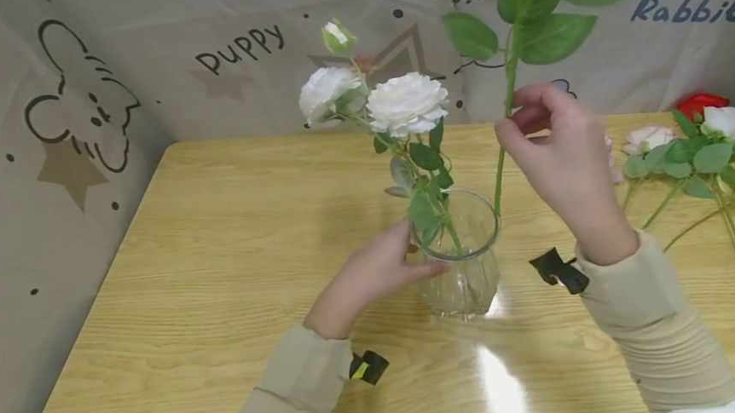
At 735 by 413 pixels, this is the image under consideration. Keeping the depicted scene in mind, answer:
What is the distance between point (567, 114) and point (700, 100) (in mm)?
553

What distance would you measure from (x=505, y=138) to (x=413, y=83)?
109mm

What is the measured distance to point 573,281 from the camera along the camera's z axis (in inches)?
11.87

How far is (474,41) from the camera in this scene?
10.66 inches

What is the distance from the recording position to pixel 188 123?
2.569 feet

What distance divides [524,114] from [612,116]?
0.510 meters

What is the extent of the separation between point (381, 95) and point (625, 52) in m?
0.481

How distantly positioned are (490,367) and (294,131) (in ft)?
1.747

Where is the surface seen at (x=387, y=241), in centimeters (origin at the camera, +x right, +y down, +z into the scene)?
(2.0, 3.7, 41.5)

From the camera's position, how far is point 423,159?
0.413m

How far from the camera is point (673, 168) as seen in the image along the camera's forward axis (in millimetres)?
569

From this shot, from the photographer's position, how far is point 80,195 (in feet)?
2.148

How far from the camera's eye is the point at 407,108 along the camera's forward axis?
0.352 metres

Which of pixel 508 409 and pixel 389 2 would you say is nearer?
pixel 508 409

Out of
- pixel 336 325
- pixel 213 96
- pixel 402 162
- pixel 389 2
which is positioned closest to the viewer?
pixel 336 325

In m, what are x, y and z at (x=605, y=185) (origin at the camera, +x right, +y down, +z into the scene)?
(0.159, -0.015, 0.263)

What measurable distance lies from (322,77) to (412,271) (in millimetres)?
222

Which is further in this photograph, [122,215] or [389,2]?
[122,215]

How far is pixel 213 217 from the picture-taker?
70.2 centimetres

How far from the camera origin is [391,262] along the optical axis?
15.98 inches

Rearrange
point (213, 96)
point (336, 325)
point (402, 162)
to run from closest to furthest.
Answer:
point (336, 325), point (402, 162), point (213, 96)

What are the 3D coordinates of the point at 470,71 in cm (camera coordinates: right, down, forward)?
(16.0, -23.4, 63.3)

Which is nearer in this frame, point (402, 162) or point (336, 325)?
point (336, 325)
